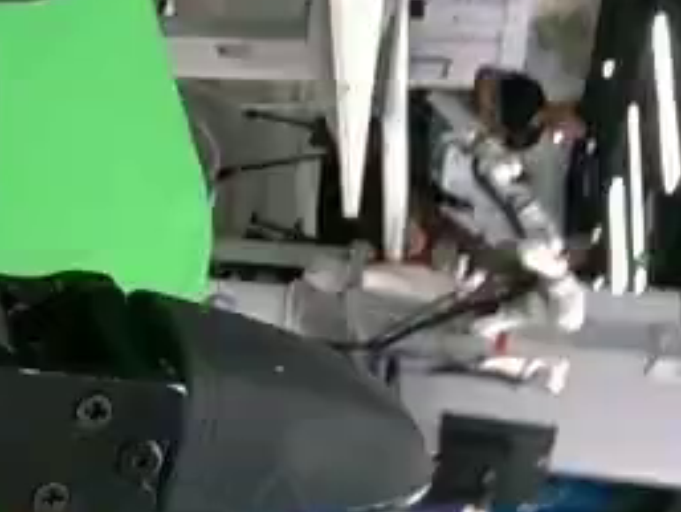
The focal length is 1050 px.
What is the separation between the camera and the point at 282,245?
3.47 m

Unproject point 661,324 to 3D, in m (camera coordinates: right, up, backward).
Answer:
(0.839, -0.177, -2.976)

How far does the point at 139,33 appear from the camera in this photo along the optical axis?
0.65 metres

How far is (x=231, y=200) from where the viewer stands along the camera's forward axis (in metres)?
4.13

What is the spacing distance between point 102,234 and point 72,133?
3.15 inches

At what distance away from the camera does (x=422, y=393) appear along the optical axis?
3159 mm

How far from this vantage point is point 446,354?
9.823 feet

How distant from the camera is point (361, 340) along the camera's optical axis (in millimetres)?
3003

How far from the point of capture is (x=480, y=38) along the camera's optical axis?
7.75m

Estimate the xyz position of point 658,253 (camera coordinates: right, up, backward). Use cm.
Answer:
(164.8, 2.8, -585.3)

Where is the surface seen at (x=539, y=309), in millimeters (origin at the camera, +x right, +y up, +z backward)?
(488, -128, -2763)

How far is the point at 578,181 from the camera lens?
643.2 cm

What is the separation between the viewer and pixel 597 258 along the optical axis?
6.35 m
